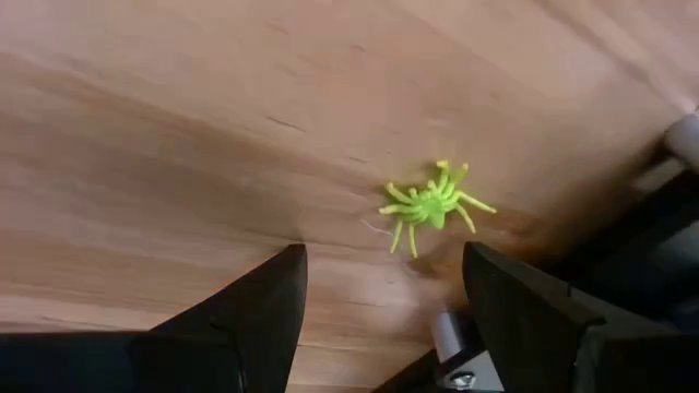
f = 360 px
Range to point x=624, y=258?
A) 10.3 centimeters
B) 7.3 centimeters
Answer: A
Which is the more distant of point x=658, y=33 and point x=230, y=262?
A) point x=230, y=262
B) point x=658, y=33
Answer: A
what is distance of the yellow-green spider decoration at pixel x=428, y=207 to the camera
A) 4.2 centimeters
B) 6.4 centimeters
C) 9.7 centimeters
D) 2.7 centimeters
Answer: C
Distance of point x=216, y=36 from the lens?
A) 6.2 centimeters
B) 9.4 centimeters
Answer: A
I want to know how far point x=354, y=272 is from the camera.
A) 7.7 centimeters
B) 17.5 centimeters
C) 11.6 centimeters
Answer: C
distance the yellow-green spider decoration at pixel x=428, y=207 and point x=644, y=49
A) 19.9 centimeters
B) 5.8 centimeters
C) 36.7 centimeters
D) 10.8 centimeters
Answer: B
